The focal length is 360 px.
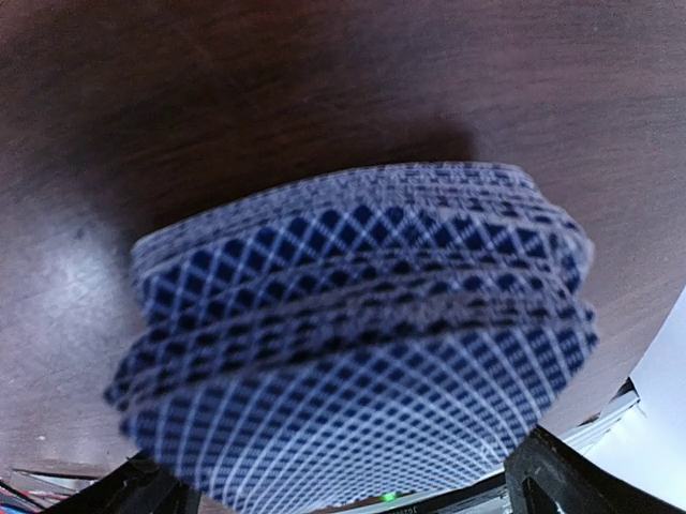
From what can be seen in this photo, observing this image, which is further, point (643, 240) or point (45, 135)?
point (643, 240)

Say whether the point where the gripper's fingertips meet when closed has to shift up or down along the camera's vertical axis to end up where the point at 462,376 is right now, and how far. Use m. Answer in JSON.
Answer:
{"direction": "up", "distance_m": 0.039}

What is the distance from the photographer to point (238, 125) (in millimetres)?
46

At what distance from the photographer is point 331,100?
47mm

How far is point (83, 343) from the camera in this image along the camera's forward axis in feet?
0.213

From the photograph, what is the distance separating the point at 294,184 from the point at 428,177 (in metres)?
0.020

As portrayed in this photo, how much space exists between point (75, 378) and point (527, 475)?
0.122 m

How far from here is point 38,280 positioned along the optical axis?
0.053m

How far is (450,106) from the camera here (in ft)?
0.165

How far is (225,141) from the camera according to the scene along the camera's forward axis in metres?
0.047

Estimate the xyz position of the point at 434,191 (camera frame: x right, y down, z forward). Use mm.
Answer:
(12, -9, 50)

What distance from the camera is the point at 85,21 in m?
0.031

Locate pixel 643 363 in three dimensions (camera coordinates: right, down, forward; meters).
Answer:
(0.205, 0.076, 0.187)

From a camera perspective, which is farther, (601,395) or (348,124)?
(601,395)

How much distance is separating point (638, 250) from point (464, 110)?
82 millimetres

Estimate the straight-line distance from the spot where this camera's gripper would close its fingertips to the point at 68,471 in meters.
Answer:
0.139

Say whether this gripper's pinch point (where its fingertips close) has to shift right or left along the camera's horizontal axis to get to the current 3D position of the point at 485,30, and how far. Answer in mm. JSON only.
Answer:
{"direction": "right", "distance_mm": 18}

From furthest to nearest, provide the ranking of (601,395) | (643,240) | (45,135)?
1. (601,395)
2. (643,240)
3. (45,135)

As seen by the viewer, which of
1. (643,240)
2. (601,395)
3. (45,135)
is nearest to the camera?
(45,135)

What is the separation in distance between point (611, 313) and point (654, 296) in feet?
0.100

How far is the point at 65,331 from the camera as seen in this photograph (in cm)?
6.2

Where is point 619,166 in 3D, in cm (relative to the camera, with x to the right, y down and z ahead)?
(6.1, -2.0, 6.5)

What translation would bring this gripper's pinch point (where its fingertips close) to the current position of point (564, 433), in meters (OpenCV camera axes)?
(0.155, 0.075, 0.118)

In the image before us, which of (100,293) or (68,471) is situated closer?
(100,293)

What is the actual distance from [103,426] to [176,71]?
10.8cm

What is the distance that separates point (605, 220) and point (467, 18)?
0.062 meters

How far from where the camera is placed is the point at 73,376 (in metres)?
0.071
